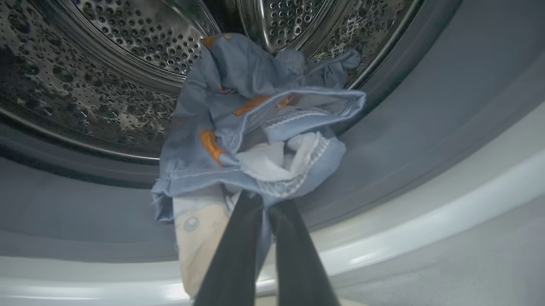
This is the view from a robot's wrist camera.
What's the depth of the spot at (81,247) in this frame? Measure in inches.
5.8 inches
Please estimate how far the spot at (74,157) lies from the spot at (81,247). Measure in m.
0.084 metres
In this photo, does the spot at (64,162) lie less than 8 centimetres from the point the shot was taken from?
Nope
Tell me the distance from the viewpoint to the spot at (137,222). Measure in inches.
7.0 inches
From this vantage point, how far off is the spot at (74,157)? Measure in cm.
18.4 centimetres
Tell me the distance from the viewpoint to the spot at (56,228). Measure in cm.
14.2 centimetres
